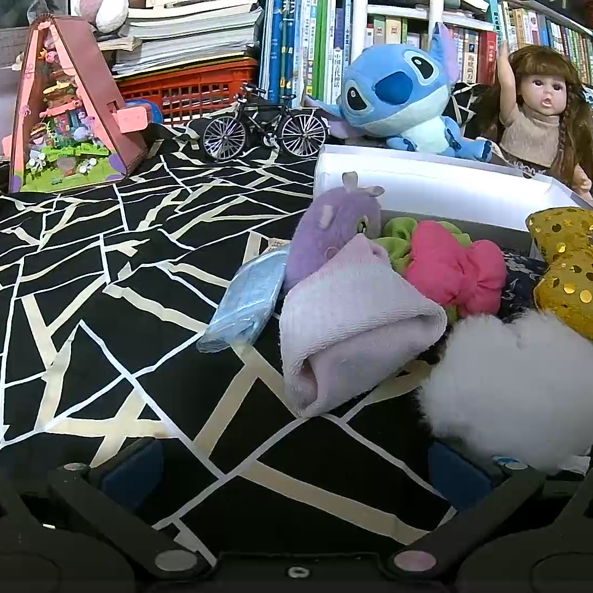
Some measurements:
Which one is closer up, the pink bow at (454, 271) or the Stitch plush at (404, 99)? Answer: pink bow
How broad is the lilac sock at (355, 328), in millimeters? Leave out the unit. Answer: 64
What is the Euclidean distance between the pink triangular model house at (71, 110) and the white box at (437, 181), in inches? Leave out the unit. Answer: 18.2
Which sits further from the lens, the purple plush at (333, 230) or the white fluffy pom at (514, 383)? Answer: purple plush
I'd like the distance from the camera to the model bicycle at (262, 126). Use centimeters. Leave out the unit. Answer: 51.0
